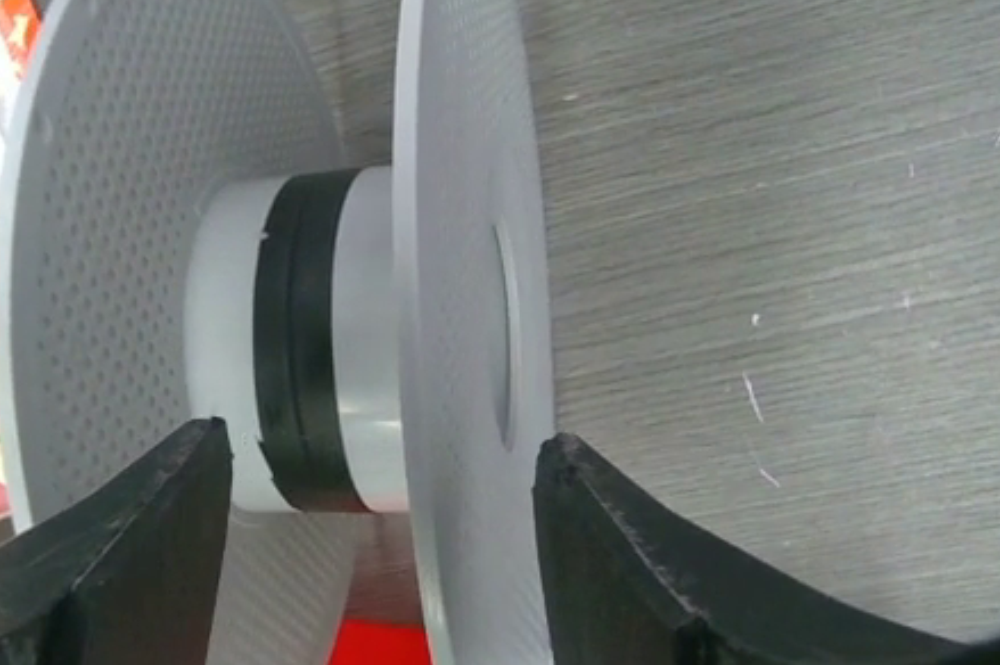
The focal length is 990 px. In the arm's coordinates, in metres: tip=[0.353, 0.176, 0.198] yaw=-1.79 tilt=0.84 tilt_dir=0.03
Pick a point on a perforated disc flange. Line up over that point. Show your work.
Perforated disc flange: pixel (472, 335)
Going straight down, the gripper lands at: (529, 352)
Gap right in the picture ≈ 0.010 m (measured parallel to the ground, though from here the point appears left of the landing spot)
Gap up in the picture ≈ 0.016 m
Picture right, in the arm's axes = (cos(yaw), sin(yaw)) = (cos(-1.79), sin(-1.79)) = (-0.217, -0.976)
Picture up, in the arm's axes = (-sin(yaw), cos(yaw)) = (0.976, -0.217)
Move = gap right × picture right + gap up × picture up = 0.010 × (-0.217, -0.976) + 0.016 × (0.976, -0.217) = (0.013, -0.013) m
New position = tip + move = (0.353, 0.176) + (0.013, -0.013) = (0.366, 0.163) m
Length of the move = √(0.013² + (-0.013)²) = 0.018 m
Lined up before moving (within 0.02 m)? 0.018 < 0.02, so yes
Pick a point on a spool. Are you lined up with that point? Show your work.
Spool: pixel (285, 290)
Going straight down, the gripper lands at: (529, 352)
Gap right in the picture ≈ -0.028 m
Gap up in the picture ≈ 0.024 m
Picture right, in the arm's axes = (cos(yaw), sin(yaw)) = (cos(-1.79), sin(-1.79)) = (-0.217, -0.976)
Picture up, in the arm's axes = (-sin(yaw), cos(yaw)) = (0.976, -0.217)
Move = gap right × picture right + gap up × picture up = -0.028 × (-0.217, -0.976) + 0.024 × (0.976, -0.217) = (0.029, 0.022) m
New position = tip + move = (0.353, 0.176) + (0.029, 0.022) = (0.382, 0.198) m
Length of the move = √(0.029² + 0.022²) = 0.036 m
Lined up (within 0.02 m)? 0.036 ≥ 0.02, so no
